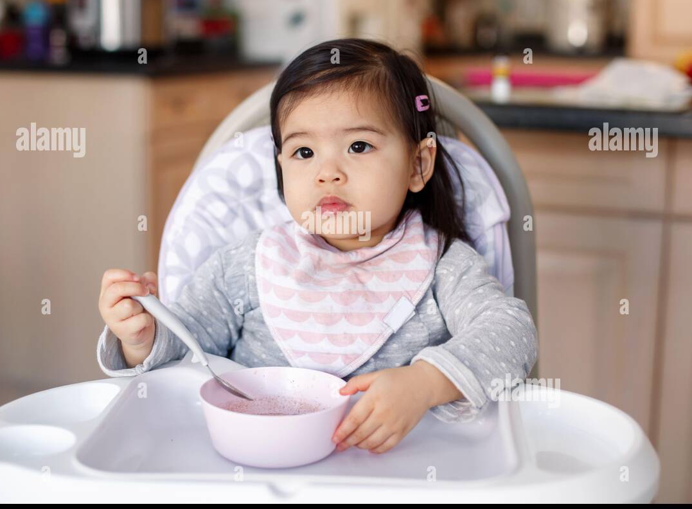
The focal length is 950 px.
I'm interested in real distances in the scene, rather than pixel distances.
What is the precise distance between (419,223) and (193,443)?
371 mm

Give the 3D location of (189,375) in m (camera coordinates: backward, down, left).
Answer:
(-0.93, 0.12, 0.15)

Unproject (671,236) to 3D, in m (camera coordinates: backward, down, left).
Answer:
(-1.73, -0.03, -0.59)

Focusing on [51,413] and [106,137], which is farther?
[106,137]

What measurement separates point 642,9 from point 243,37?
53.9 inches

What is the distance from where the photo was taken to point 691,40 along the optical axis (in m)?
3.24

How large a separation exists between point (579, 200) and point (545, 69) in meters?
2.21

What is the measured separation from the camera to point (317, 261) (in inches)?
40.7

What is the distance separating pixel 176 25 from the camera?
312 cm

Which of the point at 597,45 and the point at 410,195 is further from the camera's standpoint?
the point at 597,45

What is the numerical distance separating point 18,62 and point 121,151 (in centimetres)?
35

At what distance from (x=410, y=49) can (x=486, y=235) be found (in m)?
0.24

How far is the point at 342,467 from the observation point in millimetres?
809

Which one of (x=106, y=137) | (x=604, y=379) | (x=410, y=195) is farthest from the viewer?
(x=106, y=137)

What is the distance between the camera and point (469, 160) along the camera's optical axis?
1151 millimetres

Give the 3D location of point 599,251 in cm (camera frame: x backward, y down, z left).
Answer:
(-178, -1, -47)

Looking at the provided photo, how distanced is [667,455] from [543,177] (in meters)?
0.57

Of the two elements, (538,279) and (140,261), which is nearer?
(538,279)

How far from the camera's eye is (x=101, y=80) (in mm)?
2437

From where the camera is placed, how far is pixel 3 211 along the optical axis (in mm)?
2551

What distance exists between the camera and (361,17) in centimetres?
354

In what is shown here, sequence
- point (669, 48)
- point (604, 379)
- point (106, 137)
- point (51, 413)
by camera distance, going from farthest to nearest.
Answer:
point (669, 48) > point (106, 137) > point (604, 379) > point (51, 413)

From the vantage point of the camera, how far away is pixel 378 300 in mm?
1011
